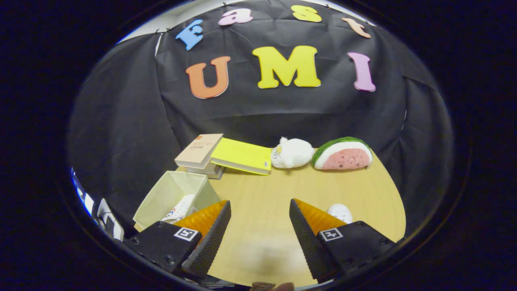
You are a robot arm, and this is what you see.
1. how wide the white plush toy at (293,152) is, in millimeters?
~180 millimeters
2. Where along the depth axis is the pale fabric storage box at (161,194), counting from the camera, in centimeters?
~33.0 centimeters
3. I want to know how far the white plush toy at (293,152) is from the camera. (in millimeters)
~517 millimeters
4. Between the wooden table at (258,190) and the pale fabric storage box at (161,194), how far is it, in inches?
~14.8 inches
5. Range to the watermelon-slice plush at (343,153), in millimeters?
~442 millimeters
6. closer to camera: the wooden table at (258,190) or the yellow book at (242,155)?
The wooden table
